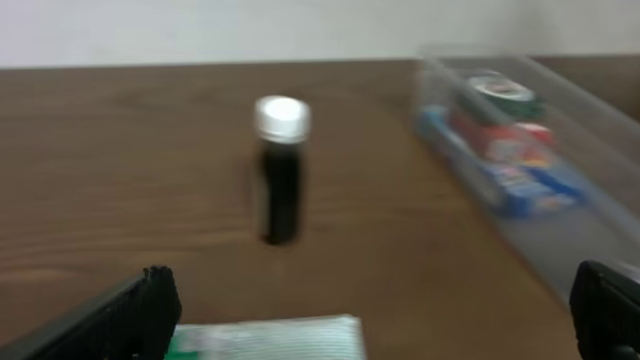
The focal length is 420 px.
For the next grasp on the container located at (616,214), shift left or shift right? Right
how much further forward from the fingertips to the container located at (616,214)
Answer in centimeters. About 15.5 centimeters
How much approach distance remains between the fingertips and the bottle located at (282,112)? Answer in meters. About 0.189 meters
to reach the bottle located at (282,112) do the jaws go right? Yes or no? No
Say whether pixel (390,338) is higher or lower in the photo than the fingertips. Lower
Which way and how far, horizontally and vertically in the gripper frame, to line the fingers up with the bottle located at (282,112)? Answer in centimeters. Left: 5.5 centimeters; down: 3.6 centimeters
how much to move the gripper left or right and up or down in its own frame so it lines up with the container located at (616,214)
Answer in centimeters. Right: 16.8 centimeters; down: 9.5 centimeters
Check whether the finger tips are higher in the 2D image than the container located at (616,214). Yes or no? No
